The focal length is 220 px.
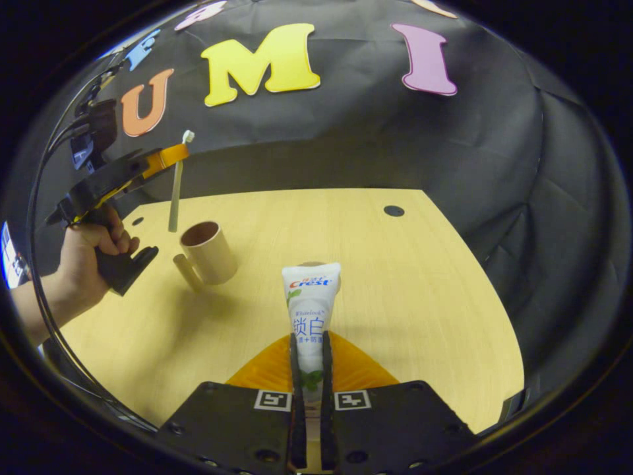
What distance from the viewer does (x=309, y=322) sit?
0.132 meters

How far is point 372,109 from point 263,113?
293 millimetres

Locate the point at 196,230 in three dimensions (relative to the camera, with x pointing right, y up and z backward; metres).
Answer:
(-0.200, 0.014, -0.314)

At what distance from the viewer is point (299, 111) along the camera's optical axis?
47.2 centimetres

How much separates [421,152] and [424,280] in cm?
41.8

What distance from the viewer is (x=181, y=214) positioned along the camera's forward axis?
536 millimetres

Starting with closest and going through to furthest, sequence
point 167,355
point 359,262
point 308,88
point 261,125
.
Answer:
1. point 167,355
2. point 359,262
3. point 308,88
4. point 261,125

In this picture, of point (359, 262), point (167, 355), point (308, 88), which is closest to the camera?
point (167, 355)

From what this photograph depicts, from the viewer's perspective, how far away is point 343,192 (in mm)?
585

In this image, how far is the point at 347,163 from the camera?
56.1 cm

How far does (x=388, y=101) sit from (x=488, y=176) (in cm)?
39.9

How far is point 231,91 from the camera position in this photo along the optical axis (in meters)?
0.433

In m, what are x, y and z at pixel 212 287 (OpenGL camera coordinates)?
(-0.174, -0.094, -0.316)

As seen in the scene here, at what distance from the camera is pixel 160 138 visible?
0.479m

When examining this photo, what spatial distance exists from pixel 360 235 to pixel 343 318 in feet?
0.680

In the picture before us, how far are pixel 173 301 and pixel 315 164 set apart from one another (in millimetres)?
517

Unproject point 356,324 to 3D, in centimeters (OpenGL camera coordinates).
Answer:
(5.4, -13.2, -25.9)

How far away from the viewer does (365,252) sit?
378 mm

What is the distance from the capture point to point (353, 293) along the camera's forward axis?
11.93 inches

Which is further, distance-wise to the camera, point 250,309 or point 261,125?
point 261,125

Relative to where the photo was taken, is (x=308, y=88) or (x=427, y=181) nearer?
(x=308, y=88)

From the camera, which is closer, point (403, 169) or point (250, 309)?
point (250, 309)

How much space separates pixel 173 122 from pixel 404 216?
2.491 feet
